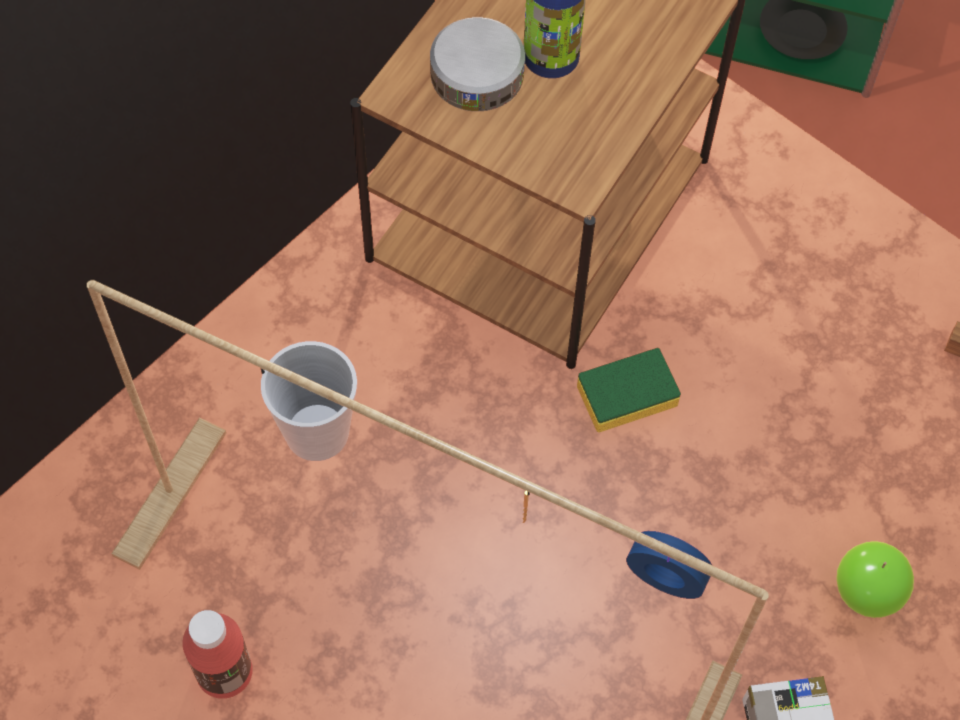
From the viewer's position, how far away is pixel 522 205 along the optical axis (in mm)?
1618

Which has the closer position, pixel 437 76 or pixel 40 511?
pixel 437 76

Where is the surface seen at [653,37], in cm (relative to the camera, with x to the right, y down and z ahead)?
(16.0, -29.8, 155.0)

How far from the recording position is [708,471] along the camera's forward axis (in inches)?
64.63

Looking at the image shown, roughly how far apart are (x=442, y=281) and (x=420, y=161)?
14.5 centimetres

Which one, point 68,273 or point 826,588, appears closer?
point 826,588

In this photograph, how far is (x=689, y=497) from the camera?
1.628 m

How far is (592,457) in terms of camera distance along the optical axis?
164.7cm

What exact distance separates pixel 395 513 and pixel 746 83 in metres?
1.494

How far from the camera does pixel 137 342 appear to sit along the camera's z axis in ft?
7.196

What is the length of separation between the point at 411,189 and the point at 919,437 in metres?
0.558

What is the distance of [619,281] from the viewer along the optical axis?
1.731 metres

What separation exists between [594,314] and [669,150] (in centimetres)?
18.5

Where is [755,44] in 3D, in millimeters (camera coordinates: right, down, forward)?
(475, -544, 2894)

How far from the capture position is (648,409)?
5.419 feet

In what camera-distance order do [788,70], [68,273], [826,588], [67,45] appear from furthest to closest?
[788,70], [68,273], [67,45], [826,588]

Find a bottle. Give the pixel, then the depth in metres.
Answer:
(217, 654), 1.446 metres

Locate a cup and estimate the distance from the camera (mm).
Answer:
(309, 404), 1329 mm

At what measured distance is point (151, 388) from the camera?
1.676 meters
